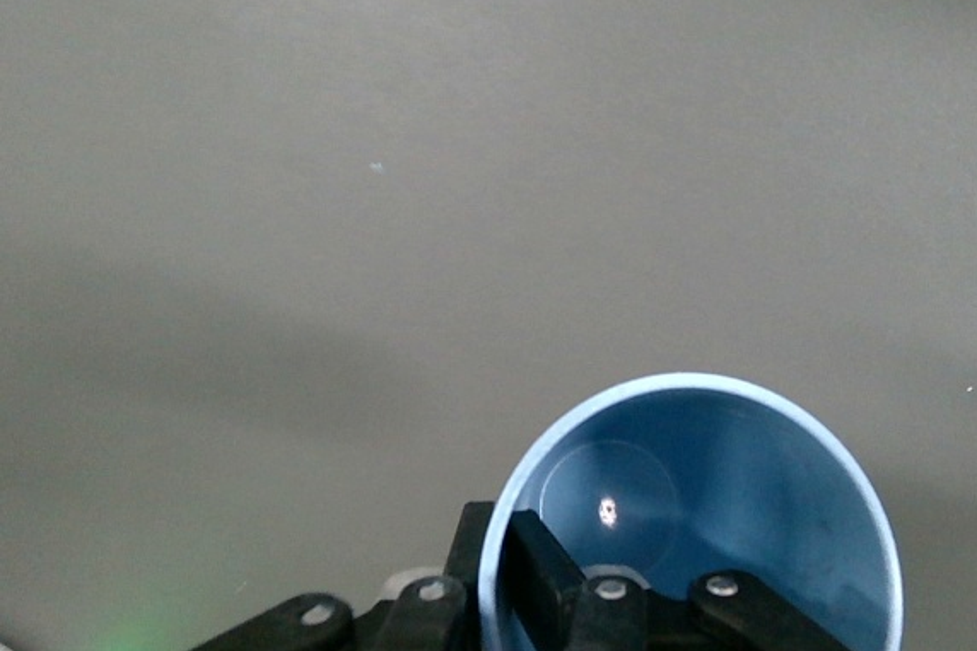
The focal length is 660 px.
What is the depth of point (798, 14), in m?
0.42
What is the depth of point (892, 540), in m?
0.15
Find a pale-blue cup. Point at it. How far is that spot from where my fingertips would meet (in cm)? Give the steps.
Where the fingertips would meet: at (510, 570), depth ≈ 16.4 cm
Pale-blue cup: at (677, 475), depth ≈ 20.1 cm
Forward = object depth − fingertip depth = 20.1 − 16.4 = 3.7 cm
Right of the fingertips ≈ 4.8 cm
Down from the fingertips ≈ -1.5 cm
Total distance = √(forward² + right² + down²) = √(3.7² + 4.8² + (-1.5)²) = 6.2 cm
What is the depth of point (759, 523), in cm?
18.0
